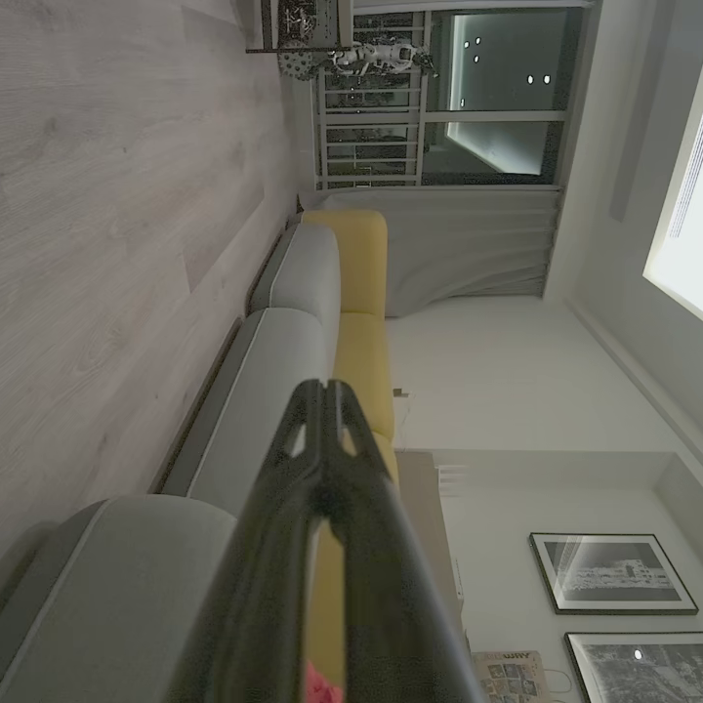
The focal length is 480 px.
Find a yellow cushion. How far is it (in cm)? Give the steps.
Location: (358, 226)
Edges: (344, 210), (344, 311)
Apparent span = 311 - 210 = 101 px
True span: about 65.8 cm
Depth = focal length * true span / apparent span = 480 * 65.8 / 101 = 312.7 cm
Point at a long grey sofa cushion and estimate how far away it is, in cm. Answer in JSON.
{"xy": [297, 284], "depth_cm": 210.4}
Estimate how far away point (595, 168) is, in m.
3.696
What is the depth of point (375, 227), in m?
3.048
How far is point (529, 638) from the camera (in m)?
1.985
